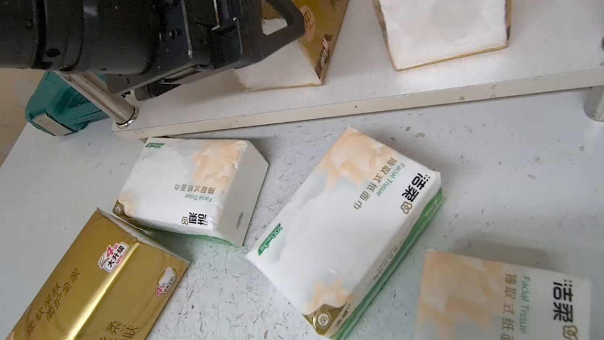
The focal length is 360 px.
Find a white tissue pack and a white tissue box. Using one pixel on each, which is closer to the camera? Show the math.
White tissue pack: pixel (495, 312), depth: about 20.6 cm
White tissue box: pixel (192, 187), depth: about 33.9 cm
Compare the depths: 20.6 < 33.9
Closer: white tissue pack
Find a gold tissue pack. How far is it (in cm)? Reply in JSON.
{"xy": [75, 339], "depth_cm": 28.9}
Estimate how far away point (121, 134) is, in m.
0.414
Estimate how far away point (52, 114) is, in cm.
51.9
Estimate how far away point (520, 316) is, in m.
0.201
